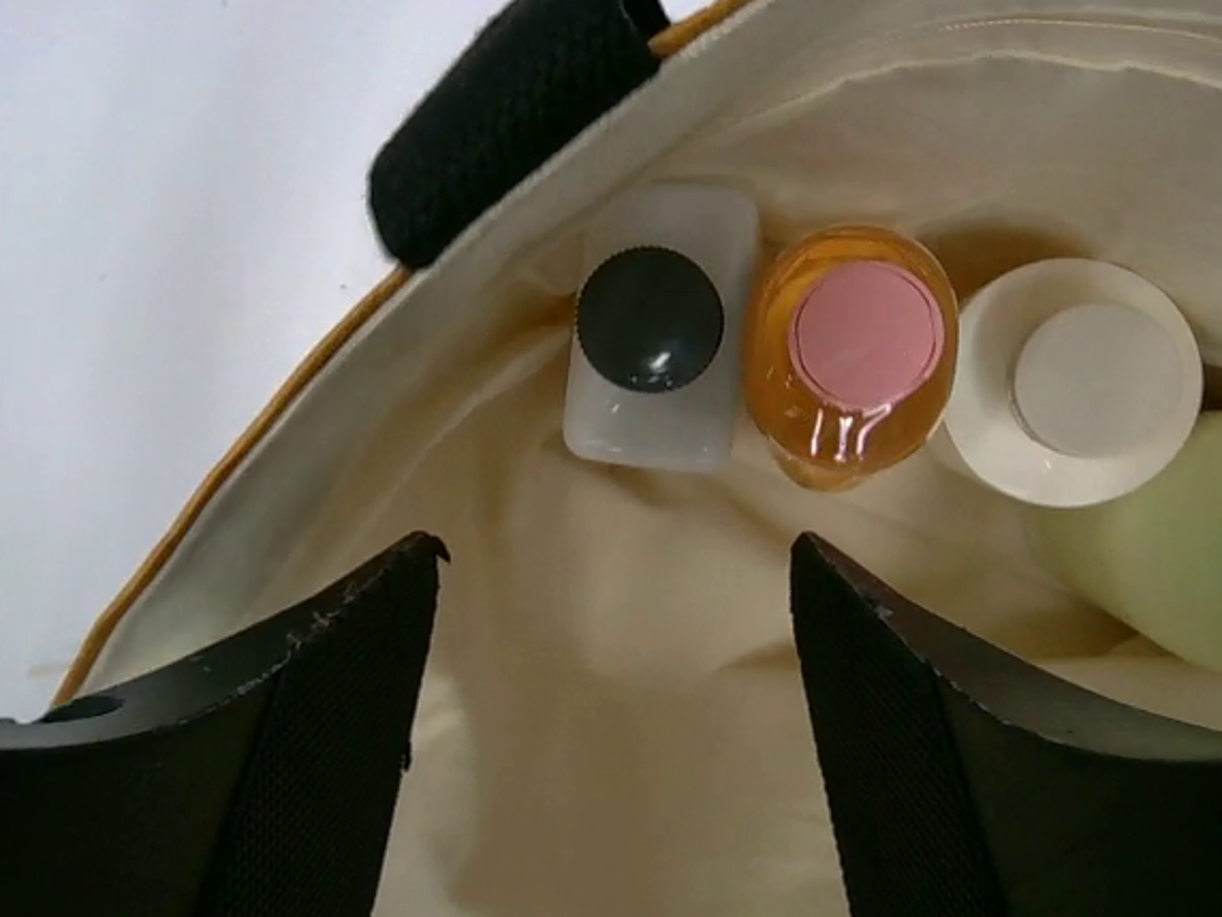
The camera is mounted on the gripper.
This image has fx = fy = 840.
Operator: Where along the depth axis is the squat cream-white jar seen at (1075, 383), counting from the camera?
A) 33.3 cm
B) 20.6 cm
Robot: B
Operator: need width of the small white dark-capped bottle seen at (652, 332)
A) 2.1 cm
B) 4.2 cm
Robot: B
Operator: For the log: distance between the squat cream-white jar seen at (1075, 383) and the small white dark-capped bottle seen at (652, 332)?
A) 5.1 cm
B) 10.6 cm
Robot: B
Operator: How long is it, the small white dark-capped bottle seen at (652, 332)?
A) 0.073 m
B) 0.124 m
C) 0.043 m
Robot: A
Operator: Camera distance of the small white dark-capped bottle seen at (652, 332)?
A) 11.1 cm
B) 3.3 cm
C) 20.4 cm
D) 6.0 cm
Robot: C
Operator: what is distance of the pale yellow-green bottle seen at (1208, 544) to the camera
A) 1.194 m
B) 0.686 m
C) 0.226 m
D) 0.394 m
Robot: C
